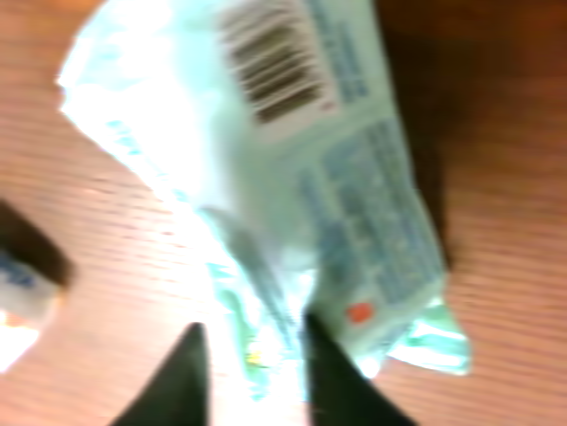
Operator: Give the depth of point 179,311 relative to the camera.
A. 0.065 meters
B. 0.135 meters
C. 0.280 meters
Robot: B
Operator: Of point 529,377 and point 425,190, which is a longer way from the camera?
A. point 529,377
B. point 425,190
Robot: A
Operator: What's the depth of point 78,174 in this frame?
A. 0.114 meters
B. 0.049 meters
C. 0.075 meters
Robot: A
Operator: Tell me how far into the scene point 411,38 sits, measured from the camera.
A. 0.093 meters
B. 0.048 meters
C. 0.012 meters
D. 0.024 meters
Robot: A
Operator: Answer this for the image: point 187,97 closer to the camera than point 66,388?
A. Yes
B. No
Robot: A
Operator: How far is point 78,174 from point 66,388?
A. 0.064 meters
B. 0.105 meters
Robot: B
